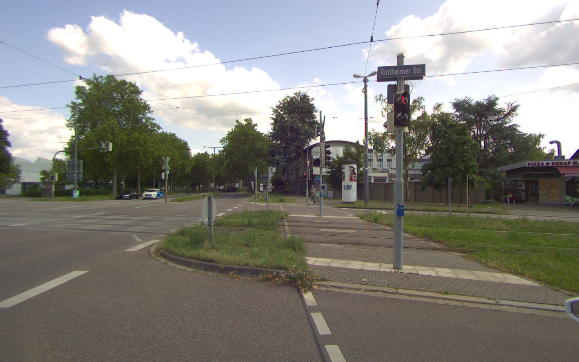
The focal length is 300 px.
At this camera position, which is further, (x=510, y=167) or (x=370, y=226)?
(x=510, y=167)

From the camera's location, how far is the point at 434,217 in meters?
12.3

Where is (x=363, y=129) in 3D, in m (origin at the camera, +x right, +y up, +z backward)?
(5.98, 4.30, -24.85)

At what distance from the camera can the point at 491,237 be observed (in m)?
8.51

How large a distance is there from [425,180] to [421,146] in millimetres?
4382

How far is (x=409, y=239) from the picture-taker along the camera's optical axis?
26.4 feet

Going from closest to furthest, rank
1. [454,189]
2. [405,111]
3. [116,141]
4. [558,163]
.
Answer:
1. [405,111]
2. [558,163]
3. [454,189]
4. [116,141]

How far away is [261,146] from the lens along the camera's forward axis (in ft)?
156

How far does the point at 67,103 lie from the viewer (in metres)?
37.2

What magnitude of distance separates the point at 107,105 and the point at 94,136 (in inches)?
237

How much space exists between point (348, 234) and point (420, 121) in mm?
25622

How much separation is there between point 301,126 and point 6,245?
149ft

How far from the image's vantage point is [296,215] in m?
14.5

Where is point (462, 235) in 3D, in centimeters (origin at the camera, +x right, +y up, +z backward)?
(498, -146, -867)

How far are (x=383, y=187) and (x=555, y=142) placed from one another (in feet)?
56.6

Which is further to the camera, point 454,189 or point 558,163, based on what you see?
point 454,189

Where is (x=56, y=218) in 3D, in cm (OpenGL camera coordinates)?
(-1002, -145, -1267)

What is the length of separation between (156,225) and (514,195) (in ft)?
111

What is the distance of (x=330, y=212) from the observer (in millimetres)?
15584

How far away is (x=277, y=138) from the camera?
176ft

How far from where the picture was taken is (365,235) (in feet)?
29.1

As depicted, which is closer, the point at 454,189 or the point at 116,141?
the point at 454,189

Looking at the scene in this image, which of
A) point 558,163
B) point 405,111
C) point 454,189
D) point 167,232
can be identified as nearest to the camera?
point 405,111
